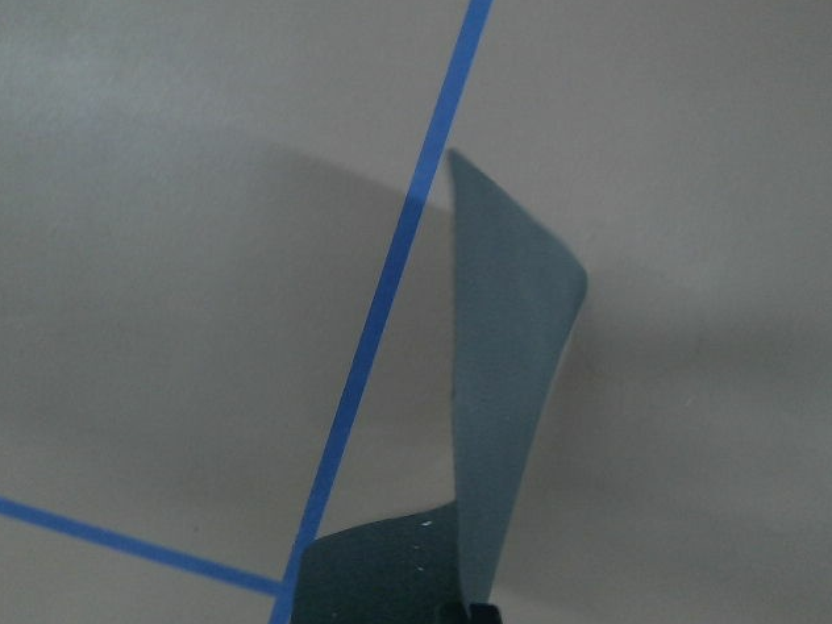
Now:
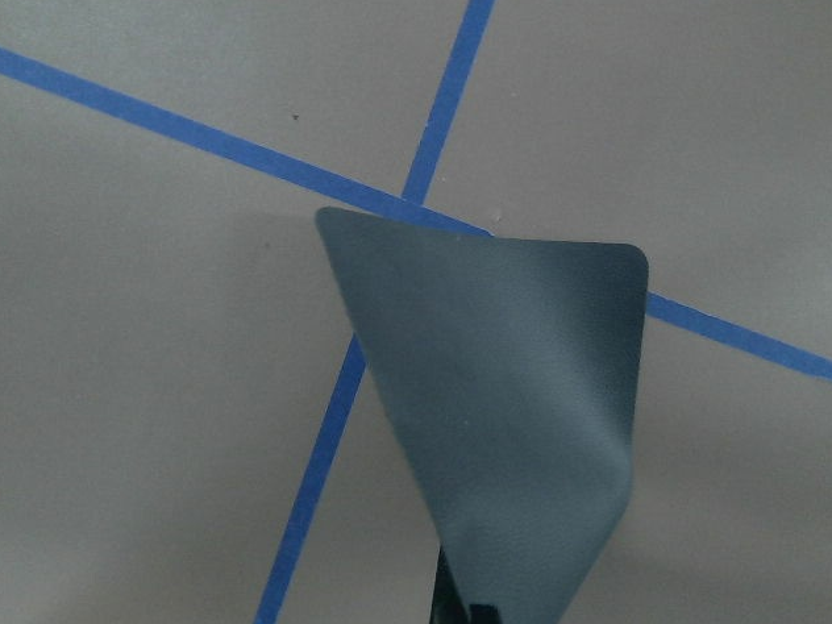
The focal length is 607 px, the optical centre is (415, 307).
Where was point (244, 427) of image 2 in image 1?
out of view
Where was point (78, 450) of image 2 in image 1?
out of view
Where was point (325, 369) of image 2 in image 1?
out of view
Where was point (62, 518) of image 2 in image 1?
out of view
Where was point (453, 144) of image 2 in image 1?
[352, 470]
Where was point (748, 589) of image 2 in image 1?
out of view
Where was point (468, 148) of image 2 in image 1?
[364, 472]
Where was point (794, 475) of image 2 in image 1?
out of view
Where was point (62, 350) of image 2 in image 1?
out of view
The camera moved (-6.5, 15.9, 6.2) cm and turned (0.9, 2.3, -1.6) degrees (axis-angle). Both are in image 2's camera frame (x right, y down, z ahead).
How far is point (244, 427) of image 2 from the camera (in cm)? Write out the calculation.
Match in image 1: out of view, so can't triangulate
Estimated depth ≈ 26.9 cm
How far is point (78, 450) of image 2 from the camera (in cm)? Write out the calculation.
Match in image 1: out of view, so can't triangulate
Estimated depth ≈ 26.7 cm
